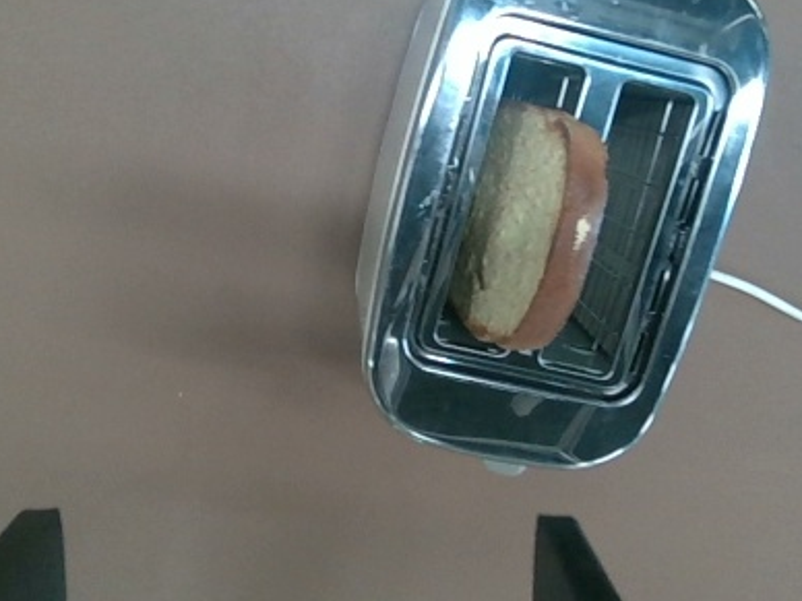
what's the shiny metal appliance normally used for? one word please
toasting

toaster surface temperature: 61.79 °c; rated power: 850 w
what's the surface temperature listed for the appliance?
61.79 °c

Determine the left-right offset of the toaster at (528, 401) from the fingertips. Answer in cm.
right by 9.3 centimetres

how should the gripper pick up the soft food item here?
grip it gently by its sides so it doesn't get squashed or torn.

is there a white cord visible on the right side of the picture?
yes, a white cord runs off toward the right edge.

